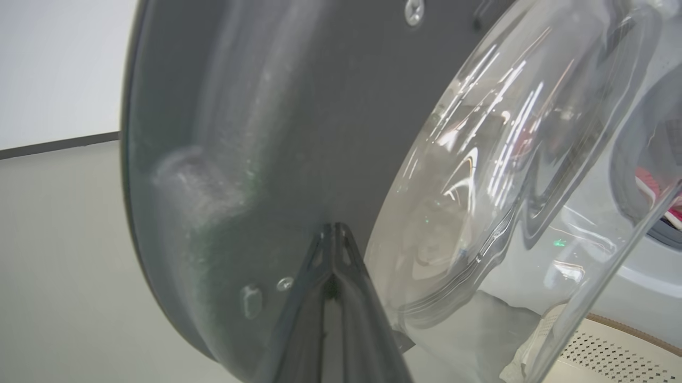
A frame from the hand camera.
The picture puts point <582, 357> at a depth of 18.4 inches.
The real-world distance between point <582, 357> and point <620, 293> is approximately 6.0 inches.
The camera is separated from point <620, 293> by 16.5 inches.
